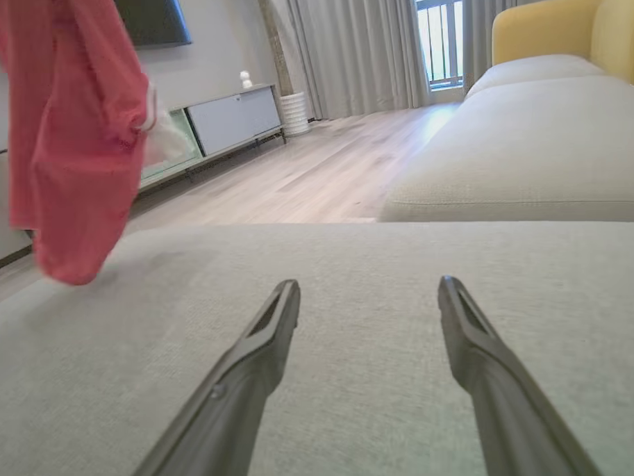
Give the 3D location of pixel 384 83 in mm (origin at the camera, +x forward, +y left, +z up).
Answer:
(3585, -702, 1595)

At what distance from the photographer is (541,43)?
2.059 meters

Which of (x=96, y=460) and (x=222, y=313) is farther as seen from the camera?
(x=222, y=313)

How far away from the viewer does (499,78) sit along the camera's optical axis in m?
1.547

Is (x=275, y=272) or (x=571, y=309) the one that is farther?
(x=275, y=272)

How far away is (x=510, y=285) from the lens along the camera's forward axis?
232mm

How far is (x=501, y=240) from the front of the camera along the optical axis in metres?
0.297

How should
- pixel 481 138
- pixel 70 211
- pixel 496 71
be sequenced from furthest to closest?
pixel 496 71 → pixel 481 138 → pixel 70 211

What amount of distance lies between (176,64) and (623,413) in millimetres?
3116

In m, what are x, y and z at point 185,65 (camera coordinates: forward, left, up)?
(2.769, 0.972, 1.281)

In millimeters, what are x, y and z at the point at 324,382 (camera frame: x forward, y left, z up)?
(201, -4, -87)

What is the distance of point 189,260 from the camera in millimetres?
427

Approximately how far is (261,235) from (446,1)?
363.6 cm

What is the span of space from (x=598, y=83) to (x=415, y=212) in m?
0.879

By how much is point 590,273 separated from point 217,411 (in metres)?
0.270

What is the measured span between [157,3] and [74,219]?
271.9cm

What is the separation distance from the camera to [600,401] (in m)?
0.142

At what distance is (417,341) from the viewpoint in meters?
0.208

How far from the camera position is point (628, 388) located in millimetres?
143

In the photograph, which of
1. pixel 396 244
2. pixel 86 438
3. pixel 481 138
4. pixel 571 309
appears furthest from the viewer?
pixel 481 138

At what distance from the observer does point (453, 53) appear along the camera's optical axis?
3251 mm

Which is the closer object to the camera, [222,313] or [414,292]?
[414,292]

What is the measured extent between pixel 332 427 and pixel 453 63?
3.829 m
